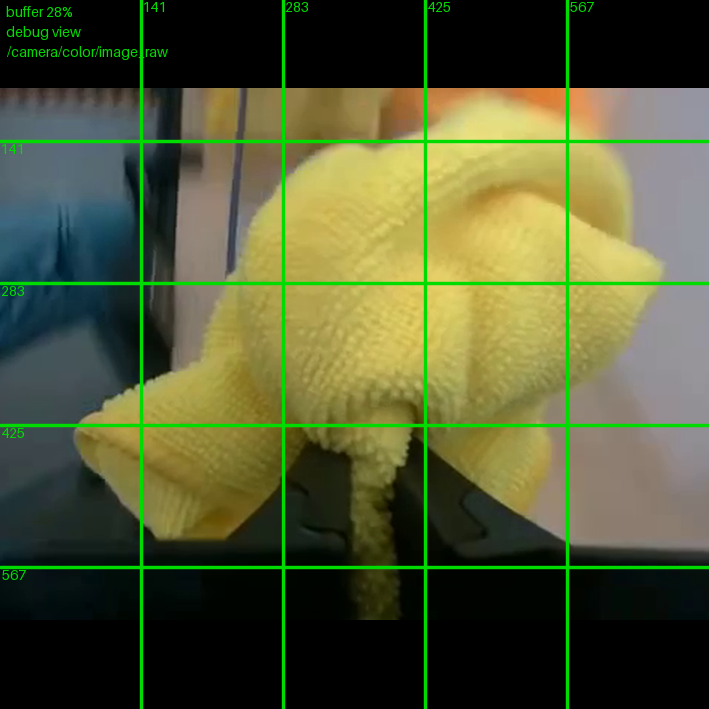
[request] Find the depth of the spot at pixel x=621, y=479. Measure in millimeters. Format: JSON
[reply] {"answer_mm": 299}
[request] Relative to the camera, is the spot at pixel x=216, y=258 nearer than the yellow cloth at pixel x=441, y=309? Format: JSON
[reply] {"answer": false}
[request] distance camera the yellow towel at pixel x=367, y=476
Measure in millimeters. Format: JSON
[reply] {"answer_mm": 84}
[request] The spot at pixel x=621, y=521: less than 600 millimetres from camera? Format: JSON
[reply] {"answer": true}
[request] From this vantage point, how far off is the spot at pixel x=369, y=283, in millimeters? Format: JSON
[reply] {"answer_mm": 89}
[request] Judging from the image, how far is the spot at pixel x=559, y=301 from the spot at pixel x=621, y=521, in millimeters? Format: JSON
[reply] {"answer_mm": 244}
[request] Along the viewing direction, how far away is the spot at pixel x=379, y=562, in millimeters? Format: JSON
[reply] {"answer_mm": 83}
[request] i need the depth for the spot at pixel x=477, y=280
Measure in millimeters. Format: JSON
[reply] {"answer_mm": 97}
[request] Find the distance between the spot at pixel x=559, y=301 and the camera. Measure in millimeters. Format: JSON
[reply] {"answer_mm": 98}
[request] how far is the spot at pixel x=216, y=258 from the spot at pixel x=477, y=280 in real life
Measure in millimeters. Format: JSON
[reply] {"answer_mm": 282}
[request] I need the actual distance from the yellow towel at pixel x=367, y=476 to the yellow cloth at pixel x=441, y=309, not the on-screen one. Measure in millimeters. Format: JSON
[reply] {"answer_mm": 34}
